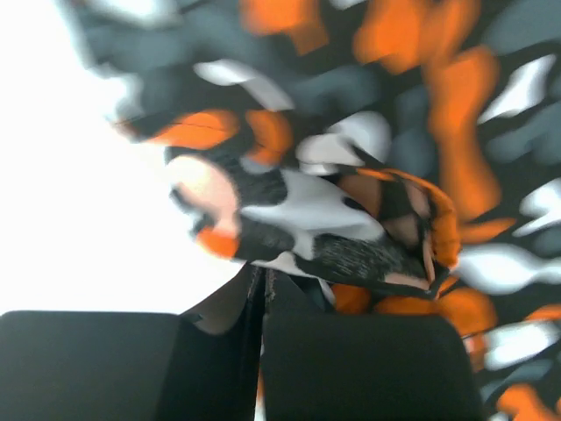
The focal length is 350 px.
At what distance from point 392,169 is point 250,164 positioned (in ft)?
0.184

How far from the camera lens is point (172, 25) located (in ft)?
0.423

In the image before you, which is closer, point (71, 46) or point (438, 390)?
point (438, 390)

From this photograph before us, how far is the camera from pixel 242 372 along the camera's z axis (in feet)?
0.200

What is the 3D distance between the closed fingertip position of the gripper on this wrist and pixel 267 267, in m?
0.033

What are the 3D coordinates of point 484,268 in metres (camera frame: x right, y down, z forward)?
(0.088, 0.024, 0.148)

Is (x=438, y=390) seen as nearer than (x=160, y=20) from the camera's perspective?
Yes

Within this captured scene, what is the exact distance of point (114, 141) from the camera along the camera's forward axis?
15.4 cm

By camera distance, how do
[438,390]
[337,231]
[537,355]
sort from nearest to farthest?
[438,390] → [337,231] → [537,355]

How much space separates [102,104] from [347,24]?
0.339 feet

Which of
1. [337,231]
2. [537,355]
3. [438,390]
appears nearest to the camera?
[438,390]

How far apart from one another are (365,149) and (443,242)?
51mm

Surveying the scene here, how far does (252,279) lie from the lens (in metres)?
0.103

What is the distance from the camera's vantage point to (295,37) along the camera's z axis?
12.5 cm

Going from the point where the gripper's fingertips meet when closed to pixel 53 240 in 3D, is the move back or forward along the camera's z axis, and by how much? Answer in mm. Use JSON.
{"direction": "forward", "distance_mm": 24}

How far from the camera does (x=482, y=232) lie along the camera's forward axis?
5.65 inches

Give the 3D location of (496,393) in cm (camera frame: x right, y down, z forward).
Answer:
(10.5, 8.8, 16.6)

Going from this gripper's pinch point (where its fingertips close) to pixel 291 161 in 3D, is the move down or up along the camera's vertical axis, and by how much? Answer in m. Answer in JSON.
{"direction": "up", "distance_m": 0.036}

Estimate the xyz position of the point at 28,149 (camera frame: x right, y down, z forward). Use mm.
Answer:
(-119, -30, 159)

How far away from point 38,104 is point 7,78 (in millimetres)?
16

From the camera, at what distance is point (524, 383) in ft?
0.535

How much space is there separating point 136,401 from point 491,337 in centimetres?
17.3

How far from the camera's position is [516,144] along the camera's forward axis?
0.133 metres

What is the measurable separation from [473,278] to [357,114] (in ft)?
0.288

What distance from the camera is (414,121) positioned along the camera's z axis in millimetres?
133

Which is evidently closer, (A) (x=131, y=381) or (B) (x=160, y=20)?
(A) (x=131, y=381)

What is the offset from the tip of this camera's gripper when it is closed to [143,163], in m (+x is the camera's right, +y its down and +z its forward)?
(-0.057, -0.039, 0.007)
